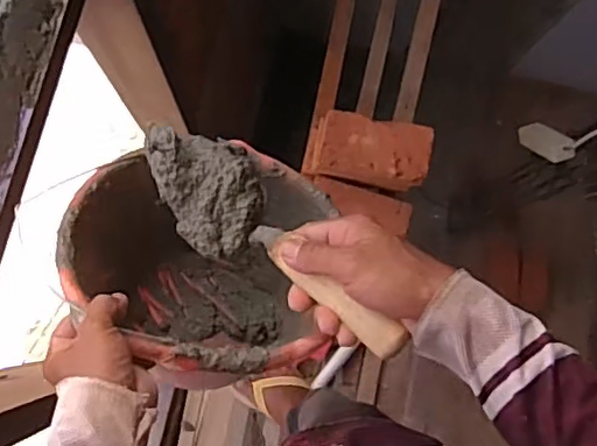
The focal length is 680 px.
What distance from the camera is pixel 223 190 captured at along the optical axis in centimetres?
54.6

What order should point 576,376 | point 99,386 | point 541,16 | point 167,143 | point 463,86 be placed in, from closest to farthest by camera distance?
point 576,376
point 99,386
point 167,143
point 541,16
point 463,86

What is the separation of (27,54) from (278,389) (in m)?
0.930

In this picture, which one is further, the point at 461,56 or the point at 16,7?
the point at 461,56

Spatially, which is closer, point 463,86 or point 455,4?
point 455,4

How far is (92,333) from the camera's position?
496mm

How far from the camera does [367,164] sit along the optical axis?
1.236 meters

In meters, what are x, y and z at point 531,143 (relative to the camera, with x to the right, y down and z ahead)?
(0.554, -0.189, 1.630)

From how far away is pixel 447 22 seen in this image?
2.488m

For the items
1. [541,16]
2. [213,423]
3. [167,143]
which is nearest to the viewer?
[167,143]

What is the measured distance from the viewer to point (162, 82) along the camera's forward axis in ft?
3.784

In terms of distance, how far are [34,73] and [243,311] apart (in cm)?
31.8

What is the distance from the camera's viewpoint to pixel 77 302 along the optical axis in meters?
0.545

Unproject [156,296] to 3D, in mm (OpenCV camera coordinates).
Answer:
(-151, 78, 725)

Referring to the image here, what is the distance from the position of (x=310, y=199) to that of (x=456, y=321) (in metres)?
0.232

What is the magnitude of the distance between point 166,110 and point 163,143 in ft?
2.637

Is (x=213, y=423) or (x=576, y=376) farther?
(x=213, y=423)

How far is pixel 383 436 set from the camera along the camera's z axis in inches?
21.49

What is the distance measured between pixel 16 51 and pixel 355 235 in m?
0.339

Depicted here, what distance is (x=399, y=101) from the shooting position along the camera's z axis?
1.488m

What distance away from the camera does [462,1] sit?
237.8cm

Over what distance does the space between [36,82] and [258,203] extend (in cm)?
23.0

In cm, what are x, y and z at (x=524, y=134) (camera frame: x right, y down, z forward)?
(55.0, -21.6, 166.6)
